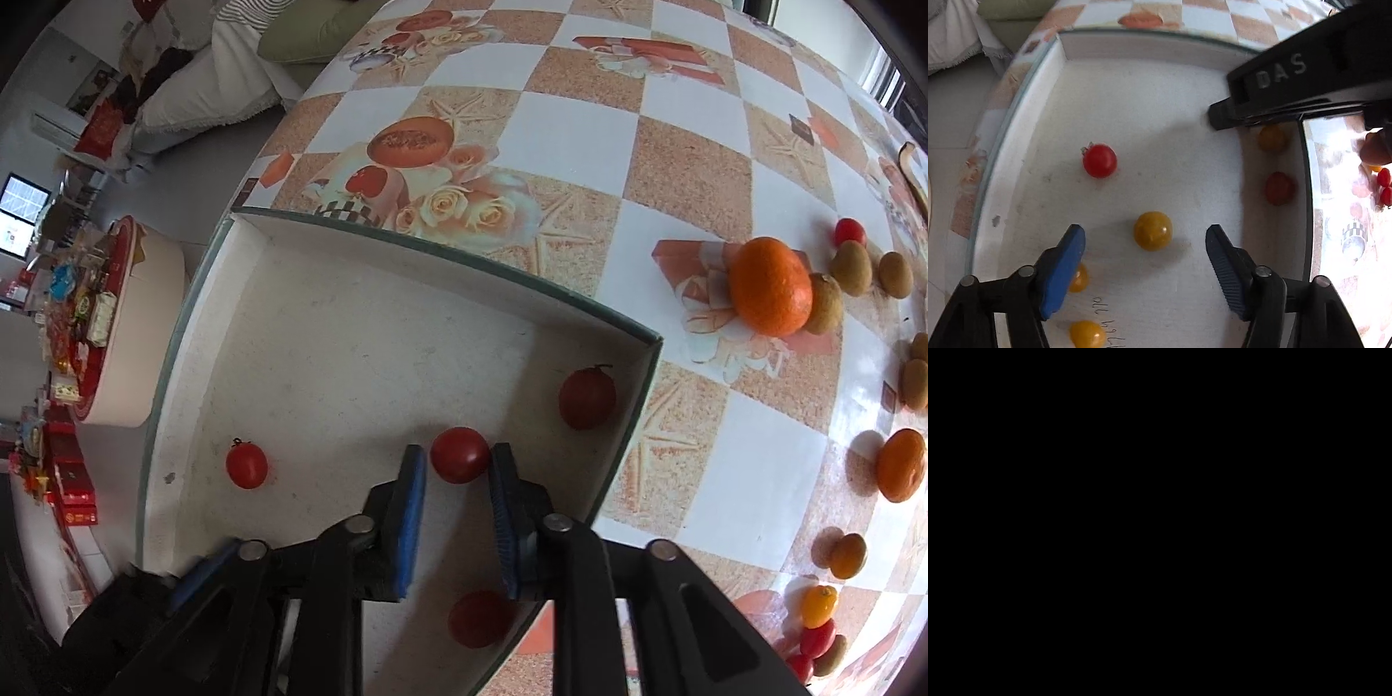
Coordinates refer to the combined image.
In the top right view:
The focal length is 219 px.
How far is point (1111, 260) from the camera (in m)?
0.127
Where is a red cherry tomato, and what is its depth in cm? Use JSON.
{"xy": [1099, 160], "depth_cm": 13.0}
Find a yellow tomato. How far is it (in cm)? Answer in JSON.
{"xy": [1272, 138], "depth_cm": 14.0}
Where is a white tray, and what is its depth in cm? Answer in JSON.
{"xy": [1143, 46], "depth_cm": 17.1}
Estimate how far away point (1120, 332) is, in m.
0.110
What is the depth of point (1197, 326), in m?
0.111
